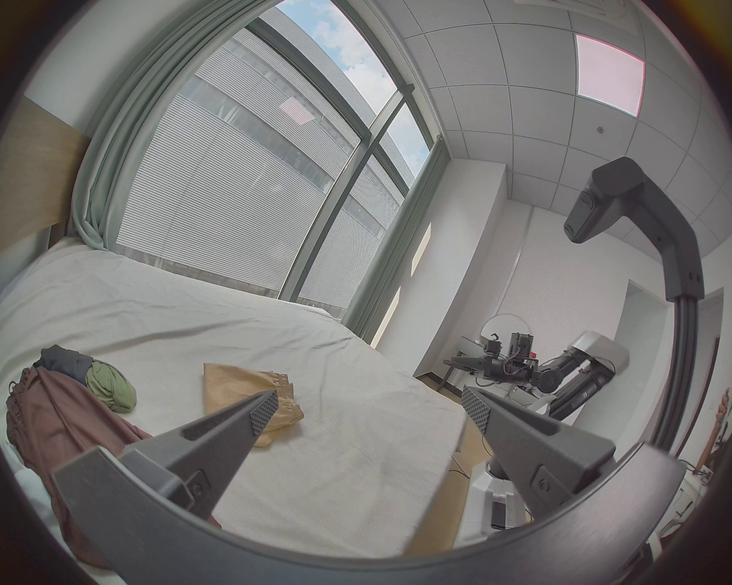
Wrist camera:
depth of pixel (x=405, y=202)
[m]
Answer: 2.12 m
In terms of distance from the camera, does pixel (x=392, y=347) exceed pixel (x=200, y=328)? (Y/N)
Answer: Y
How far is pixel (x=431, y=457) from me, looking through this camera, in m?
Answer: 0.52 m
How far from the camera would you say pixel (x=528, y=211) is, in m?
Answer: 2.28 m
How much larger is the depth of pixel (x=493, y=320) than that of pixel (x=300, y=256), in m?
Answer: 0.68 m
Between pixel (x=431, y=457) and pixel (x=493, y=320), what's the distance, in m?
Answer: 2.27 m
Using depth, how far is pixel (x=300, y=256) from pixel (x=200, y=328), in m?
Answer: 1.10 m
